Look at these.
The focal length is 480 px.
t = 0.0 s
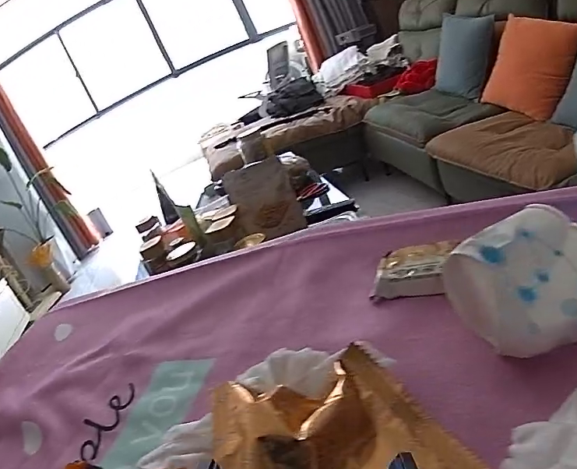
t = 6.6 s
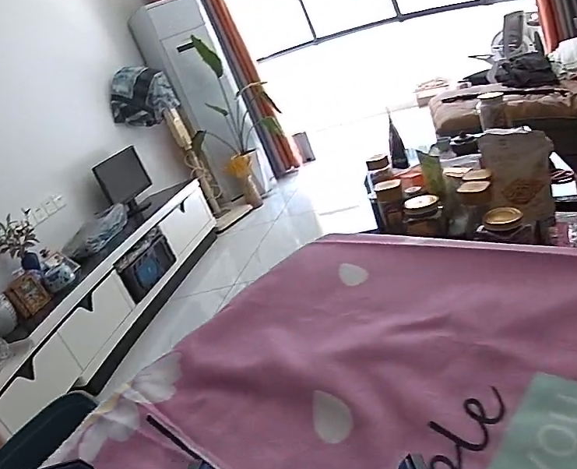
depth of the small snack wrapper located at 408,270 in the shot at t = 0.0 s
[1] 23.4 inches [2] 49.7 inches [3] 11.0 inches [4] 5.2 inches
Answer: [3]
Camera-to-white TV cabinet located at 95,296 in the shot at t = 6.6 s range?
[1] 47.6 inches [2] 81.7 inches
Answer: [2]
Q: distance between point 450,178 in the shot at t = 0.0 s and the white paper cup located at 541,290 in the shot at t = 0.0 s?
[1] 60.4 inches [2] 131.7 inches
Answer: [1]
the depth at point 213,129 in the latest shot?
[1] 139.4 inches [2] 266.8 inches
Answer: [1]
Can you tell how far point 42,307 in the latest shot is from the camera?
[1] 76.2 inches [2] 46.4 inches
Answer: [1]
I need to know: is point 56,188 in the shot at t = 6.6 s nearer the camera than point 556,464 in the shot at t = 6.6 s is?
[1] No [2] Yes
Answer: [1]
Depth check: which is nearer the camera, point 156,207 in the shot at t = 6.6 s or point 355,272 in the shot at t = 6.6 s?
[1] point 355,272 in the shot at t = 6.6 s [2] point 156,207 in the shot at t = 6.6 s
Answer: [1]
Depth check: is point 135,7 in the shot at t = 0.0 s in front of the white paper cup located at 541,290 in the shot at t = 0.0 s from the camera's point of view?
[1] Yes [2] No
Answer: [2]
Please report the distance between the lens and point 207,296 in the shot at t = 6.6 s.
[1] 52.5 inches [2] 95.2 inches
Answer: [2]
